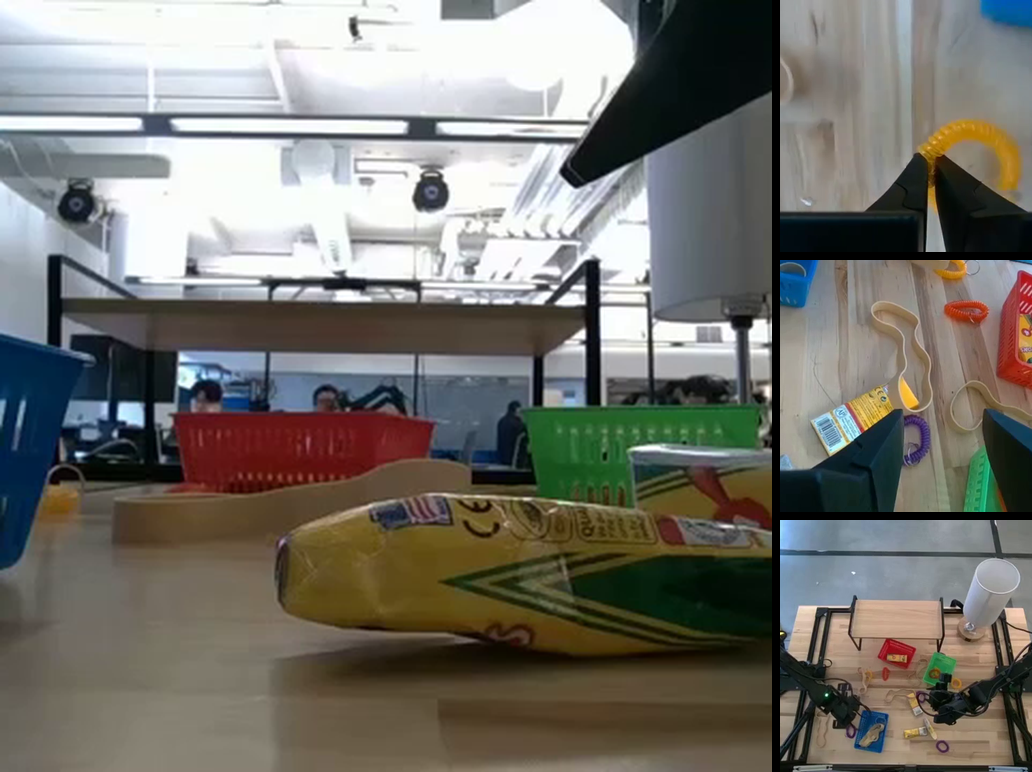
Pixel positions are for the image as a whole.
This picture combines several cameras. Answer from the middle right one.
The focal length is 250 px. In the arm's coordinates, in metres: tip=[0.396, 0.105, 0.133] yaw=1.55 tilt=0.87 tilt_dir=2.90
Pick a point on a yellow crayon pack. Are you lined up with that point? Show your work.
Yellow crayon pack: at (856, 417)
Going straight down, the gripper lands at: (898, 462)
Gap right in the picture ≈ -0.044 m
Gap up in the picture ≈ 0.035 m
Picture right, in the arm's axes = (cos(yaw), sin(yaw)) = (cos(1.55), sin(1.55)) = (0.021, 1.000)
Picture up, in the arm's axes = (-sin(yaw), cos(yaw)) = (-1.000, 0.021)
Move = gap right · picture right + gap up · picture up = -0.044 · (0.021, 1.000) + 0.035 · (-1.000, 0.021) = (-0.036, -0.043) m
New position = tip + move = (0.396, 0.105) + (-0.036, -0.043) = (0.360, 0.062) m
Length of the move = √((-0.036)² + (-0.043)²) = 0.056 m
Lined up (within 0.02 m)? 0.056 ≥ 0.02, so no
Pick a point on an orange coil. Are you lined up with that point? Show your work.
Orange coil: at (965, 311)
Going straight down, the gripper lands at: (898, 462)
Gap right in the picture ≈ 0.084 m
Gap up in the picture ≈ 0.204 m
Picture right, in the arm's axes = (cos(yaw), sin(yaw)) = (cos(1.55), sin(1.55)) = (0.021, 1.000)
Picture up, in the arm's axes = (-sin(yaw), cos(yaw)) = (-1.000, 0.021)
Move = gap right · picture right + gap up · picture up = 0.084 · (0.021, 1.000) + 0.204 · (-1.000, 0.021) = (-0.202, 0.088) m
New position = tip + move = (0.396, 0.105) + (-0.202, 0.088) = (0.194, 0.193) m
Length of the move = √((-0.202)² + 0.088²) = 0.220 m
Lined up (within 0.02 m)? 0.220 ≥ 0.02, so no
